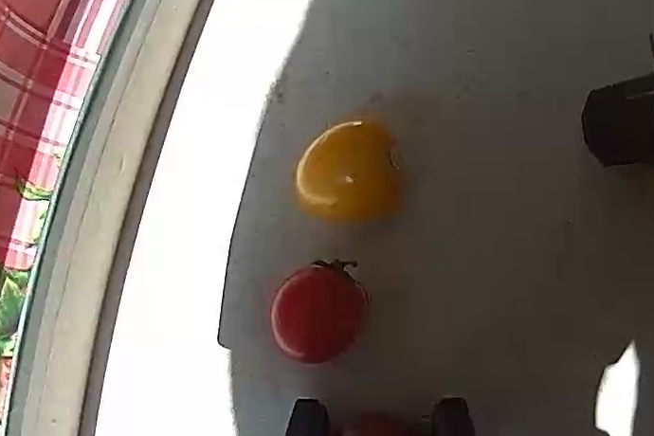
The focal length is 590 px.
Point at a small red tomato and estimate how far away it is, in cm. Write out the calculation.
Pixel: (320, 305)
Endpoints: (273, 333), (364, 291)
Apparent size = sqrt((364 - 273)**2 + (333 - 291)**2) = 100 px
Actual size ~ 2.1 cm
Depth = focal length * actual size / apparent size = 590 * 2.1 / 100 = 12.4 cm
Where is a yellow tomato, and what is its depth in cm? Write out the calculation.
Pixel: (347, 177)
Endpoints: (295, 183), (395, 163)
Apparent size = sqrt((395 - 295)**2 + (183 - 163)**2) = 102 px
Actual size ~ 2.2 cm
Depth = focal length * actual size / apparent size = 590 * 2.2 / 102 = 12.7 cm
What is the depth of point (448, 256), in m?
0.14
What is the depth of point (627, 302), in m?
0.14
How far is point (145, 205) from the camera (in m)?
0.14
